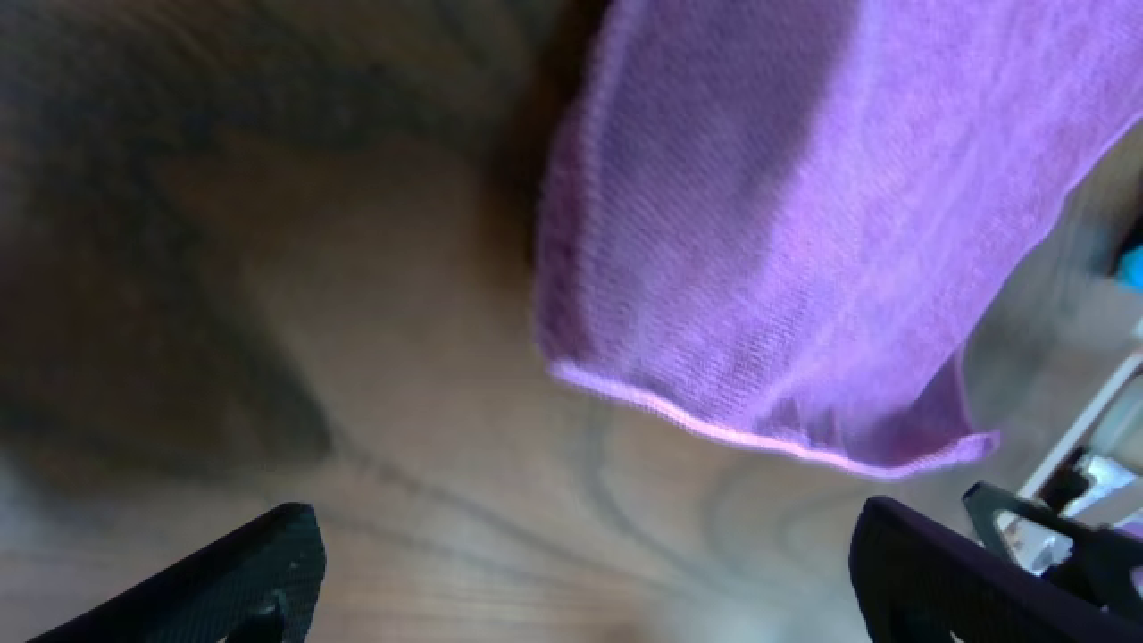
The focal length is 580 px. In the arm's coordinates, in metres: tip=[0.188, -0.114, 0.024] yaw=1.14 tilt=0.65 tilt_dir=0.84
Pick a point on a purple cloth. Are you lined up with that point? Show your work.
Purple cloth: pixel (824, 154)
Where the gripper would land if lowered straight down: (458, 391)
Error right in the picture ~ 0.099 m
Error up in the picture ~ 0.033 m
Picture right, in the arm's axes = (cos(yaw), sin(yaw)) = (cos(1.14), sin(1.14)) = (0.418, 0.909)
Picture up, in the arm's axes = (-sin(yaw), cos(yaw)) = (-0.909, 0.418)
Move = error right * picture right + error up * picture up = 0.099 * (0.418, 0.909) + 0.033 * (-0.909, 0.418) = (0.011, 0.104) m
Goal = tip + move = (0.188, -0.114) + (0.011, 0.104) = (0.199, -0.010) m
Distance to move = sqrt(0.011**2 + 0.104**2) = 0.105 m
Lined up (within 0.02 m)? 0.105 >= 0.02, so no
